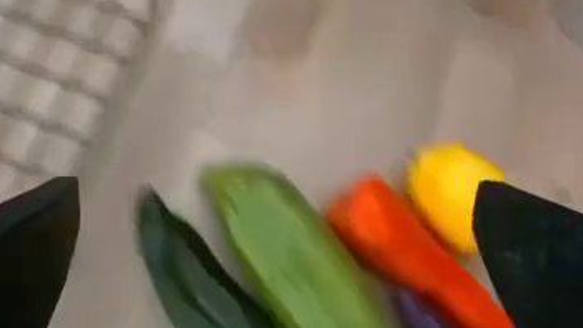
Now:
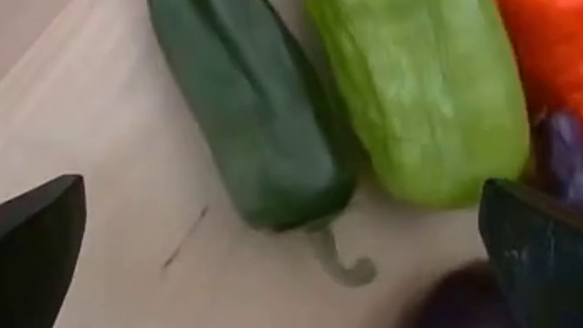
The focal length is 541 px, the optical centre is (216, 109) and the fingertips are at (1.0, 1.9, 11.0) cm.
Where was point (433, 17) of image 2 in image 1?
[307, 277]
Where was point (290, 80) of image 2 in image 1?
out of view
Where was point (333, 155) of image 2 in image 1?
out of view
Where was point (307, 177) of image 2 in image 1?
out of view
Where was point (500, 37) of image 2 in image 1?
[347, 273]
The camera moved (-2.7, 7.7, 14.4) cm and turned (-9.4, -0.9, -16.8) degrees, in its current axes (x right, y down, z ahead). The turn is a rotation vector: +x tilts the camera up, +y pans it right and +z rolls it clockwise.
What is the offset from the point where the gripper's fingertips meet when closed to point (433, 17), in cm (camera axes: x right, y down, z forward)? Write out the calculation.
In image 1: (307, 277)
Lens distortion: small
Without the rotation = (307, 277) rotated by (9.4, 0.9, 16.8) degrees = (274, 204)
Shift in y = 204 − 17 = 187 px
Pixels from centre = 204 − 109 = 95 px
Depth = (focal length × move down − pixels from centre × move ahead) / shift = (541 × 7.7 − 95 × 14.4) / 187 = (4165.7 − 1368) / 187 = 2797.7 / 187 = 15.0 cm
Right of the camera = (x − centre x) × depth / focal length = (433 − 216) × 15.0 / 541 = 6.0 cm
Down from the camera = (y − centre y) × depth / focal length = (17 − 109) × 15.0 / 541 = -2.6 cm
Offset = (right, down, depth) − fingertips = (6.0, -2.6, 15.0) − (1.0, 1.9, 11.0) = (5.0, -4.5, 4.0) cm
Between the fingers? no
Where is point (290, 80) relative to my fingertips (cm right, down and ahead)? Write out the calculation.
In image 1: out of view, so can't triangulate
Estimated depth ≈ 14.9 cm
Right of the camera = (x − centre x) × depth / focal length = (290 − 216) × 14.9 / 541 = 2.0 cm
Down from the camera = (y − centre y) × depth / focal length = (80 − 109) × 14.9 / 541 = -0.8 cm
Offset = (right, down, depth) − fingertips = (2.0, -0.8, 14.9) − (1.0, 1.9, 11.0) = (1.0, -2.7, 3.9) cm
Between the fingers? no
